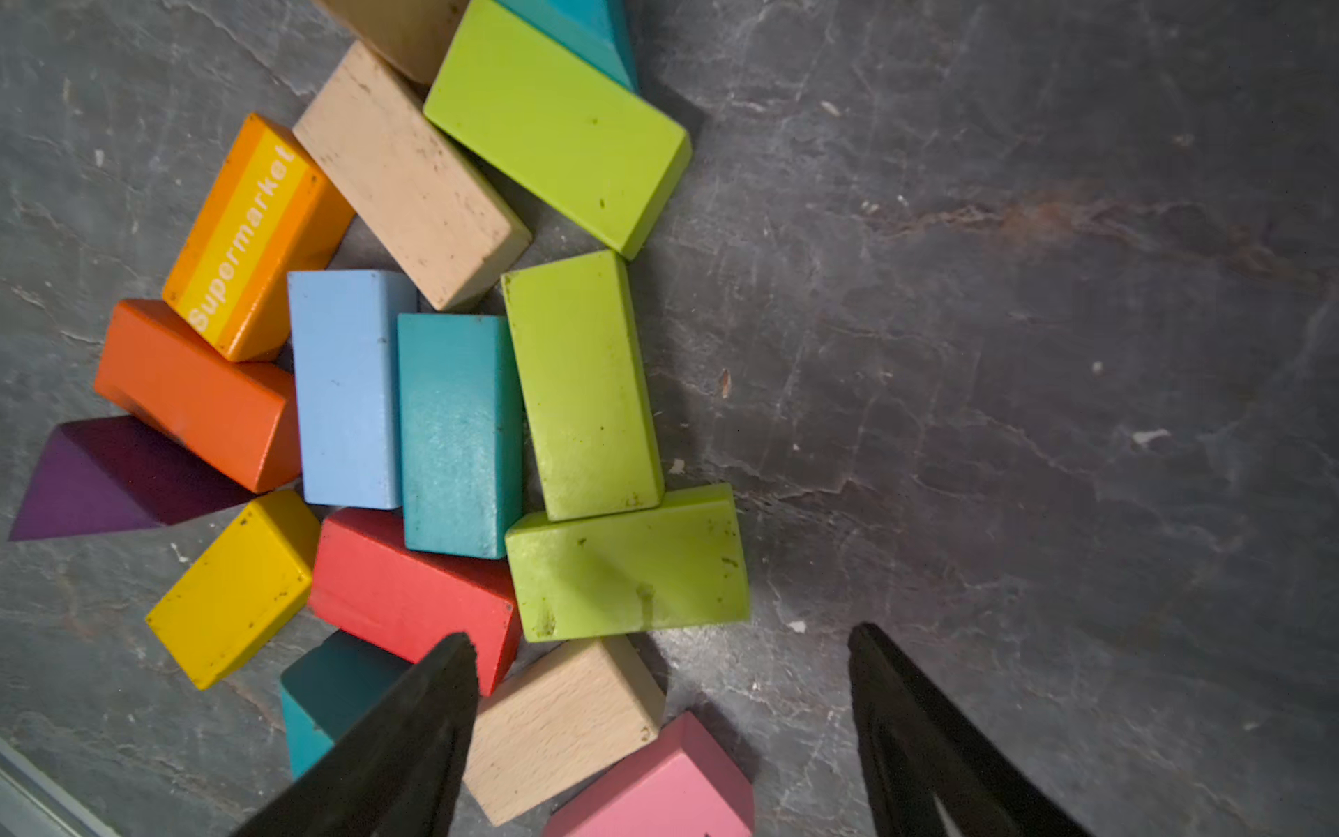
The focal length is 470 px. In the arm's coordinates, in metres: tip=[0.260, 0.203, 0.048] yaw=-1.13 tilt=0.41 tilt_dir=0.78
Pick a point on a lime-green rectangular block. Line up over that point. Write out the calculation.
Lime-green rectangular block: at (626, 562)
Going straight down, the gripper lands at: (675, 611)
Gap right in the image ≈ -0.013 m
Gap up in the image ≈ 0.010 m
Image right, in the arm's axes = (cos(yaw), sin(yaw)) = (cos(-1.13), sin(-1.13)) = (0.427, -0.904)
Image up, in the arm's axes = (-sin(yaw), cos(yaw)) = (0.904, 0.427)
Move = gap right × image right + gap up × image up = -0.013 × (0.427, -0.904) + 0.010 × (0.904, 0.427) = (0.003, 0.016) m
New position = tip + move = (0.260, 0.203) + (0.003, 0.016) = (0.263, 0.219) m
Distance to move = √(0.003² + 0.016²) = 0.016 m
Lined up to begin with (within 0.02 m)? 0.016 < 0.02, so yes
